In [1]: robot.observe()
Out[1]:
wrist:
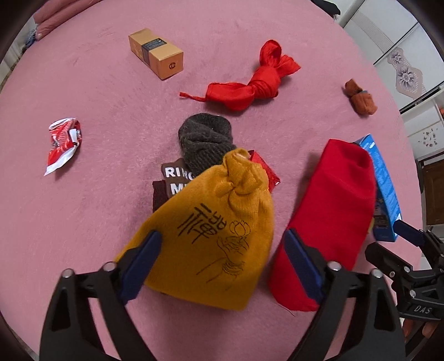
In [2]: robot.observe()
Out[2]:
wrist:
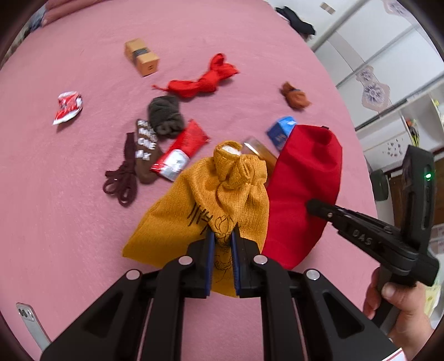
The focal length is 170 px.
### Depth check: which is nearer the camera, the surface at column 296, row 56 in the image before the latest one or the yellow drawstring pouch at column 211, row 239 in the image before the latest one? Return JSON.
{"answer": "yellow drawstring pouch at column 211, row 239 in the image before the latest one"}

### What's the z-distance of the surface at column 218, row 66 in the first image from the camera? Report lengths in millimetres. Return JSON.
{"answer_mm": 205}

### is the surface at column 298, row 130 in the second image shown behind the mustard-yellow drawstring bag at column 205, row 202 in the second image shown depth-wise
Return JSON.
{"answer": true}

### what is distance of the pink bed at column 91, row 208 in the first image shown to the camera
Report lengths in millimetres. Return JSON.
{"answer_mm": 152}

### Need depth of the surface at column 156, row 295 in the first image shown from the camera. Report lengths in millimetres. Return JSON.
{"answer_mm": 148}

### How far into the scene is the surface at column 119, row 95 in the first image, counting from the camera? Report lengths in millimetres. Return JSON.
{"answer_mm": 178}

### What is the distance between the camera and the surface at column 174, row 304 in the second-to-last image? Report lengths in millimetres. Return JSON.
{"answer_mm": 148}

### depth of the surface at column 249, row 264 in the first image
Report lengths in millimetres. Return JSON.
{"answer_mm": 129}

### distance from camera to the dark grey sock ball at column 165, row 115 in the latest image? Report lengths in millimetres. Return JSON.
{"answer_mm": 220}

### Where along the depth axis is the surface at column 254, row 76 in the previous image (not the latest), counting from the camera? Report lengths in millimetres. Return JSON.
{"answer_mm": 174}

